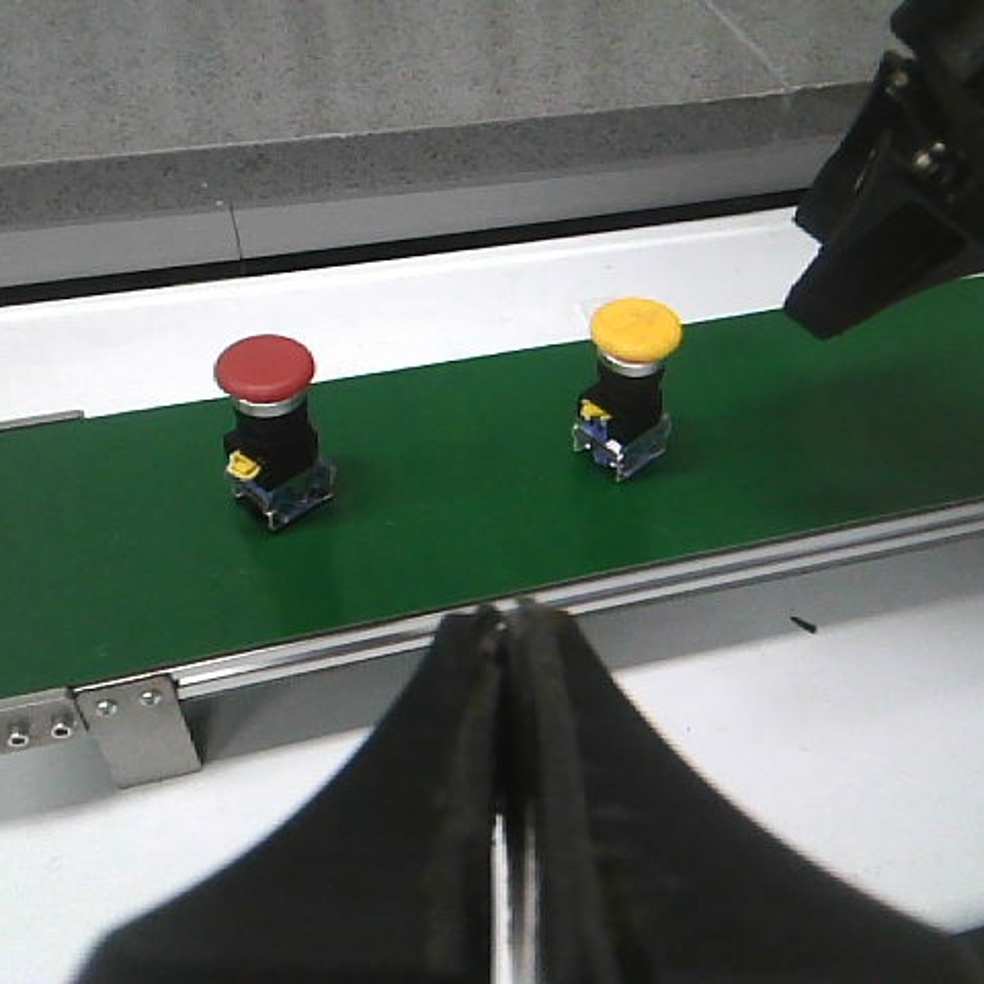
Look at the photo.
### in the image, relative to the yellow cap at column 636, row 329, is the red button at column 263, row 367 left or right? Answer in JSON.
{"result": "left"}

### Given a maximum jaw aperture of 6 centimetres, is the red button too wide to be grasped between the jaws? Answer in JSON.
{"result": false}

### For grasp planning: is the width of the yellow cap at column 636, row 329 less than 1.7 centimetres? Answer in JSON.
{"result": false}

